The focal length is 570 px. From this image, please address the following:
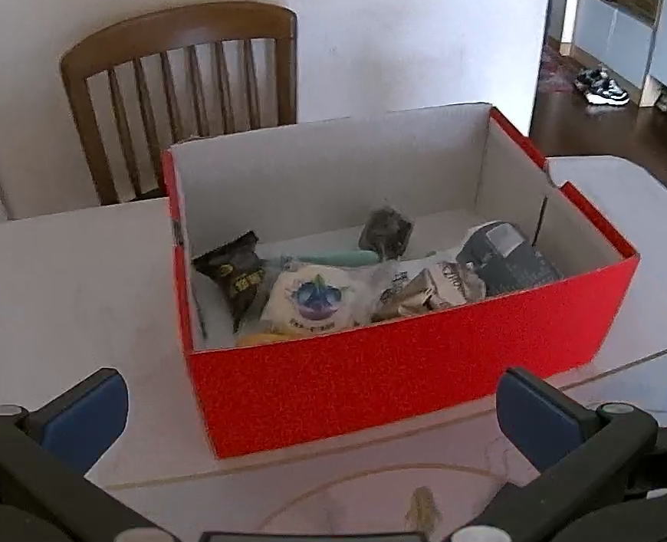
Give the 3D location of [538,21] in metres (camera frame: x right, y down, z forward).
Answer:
(0.478, -0.564, 1.154)

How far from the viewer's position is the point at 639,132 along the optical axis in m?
2.10

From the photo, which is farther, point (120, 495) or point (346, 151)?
point (346, 151)

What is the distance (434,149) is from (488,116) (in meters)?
0.06

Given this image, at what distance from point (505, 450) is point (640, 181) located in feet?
1.31

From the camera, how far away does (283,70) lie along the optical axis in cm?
104.7

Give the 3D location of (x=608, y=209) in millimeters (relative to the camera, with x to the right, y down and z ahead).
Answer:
(288, -60, 541)

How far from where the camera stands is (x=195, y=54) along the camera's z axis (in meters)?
1.01

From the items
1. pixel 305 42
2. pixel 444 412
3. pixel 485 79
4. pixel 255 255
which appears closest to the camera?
pixel 444 412

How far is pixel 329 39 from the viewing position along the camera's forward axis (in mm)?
1097

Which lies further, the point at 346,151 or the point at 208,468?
the point at 346,151

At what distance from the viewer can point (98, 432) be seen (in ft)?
0.38

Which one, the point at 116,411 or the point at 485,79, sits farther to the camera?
the point at 485,79

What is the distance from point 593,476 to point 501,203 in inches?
17.22

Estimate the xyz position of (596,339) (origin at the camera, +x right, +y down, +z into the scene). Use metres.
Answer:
(0.187, 0.052, 0.372)

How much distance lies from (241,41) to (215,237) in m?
0.68

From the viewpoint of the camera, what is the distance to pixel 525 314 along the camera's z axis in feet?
1.06

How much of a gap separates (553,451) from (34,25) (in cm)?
114.7

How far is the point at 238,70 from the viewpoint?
1.06 m

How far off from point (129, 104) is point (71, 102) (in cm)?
13.6

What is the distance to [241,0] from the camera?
99.9 cm

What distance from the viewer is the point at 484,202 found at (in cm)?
51.5

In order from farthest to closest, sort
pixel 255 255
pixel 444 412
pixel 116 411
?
pixel 255 255 → pixel 444 412 → pixel 116 411
